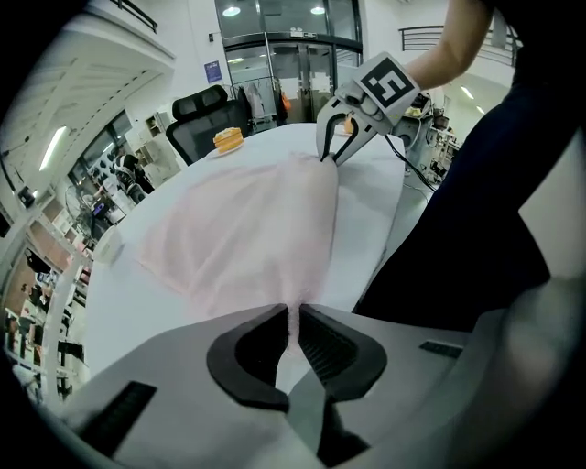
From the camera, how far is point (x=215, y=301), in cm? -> around 12 centimeters
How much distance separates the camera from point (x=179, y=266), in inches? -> around 6 inches
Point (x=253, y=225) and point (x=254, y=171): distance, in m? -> around 0.17 meters
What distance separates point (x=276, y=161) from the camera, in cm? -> around 32 centimeters
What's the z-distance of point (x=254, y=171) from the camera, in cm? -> around 29 centimeters
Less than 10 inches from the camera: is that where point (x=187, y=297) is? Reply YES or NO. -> YES
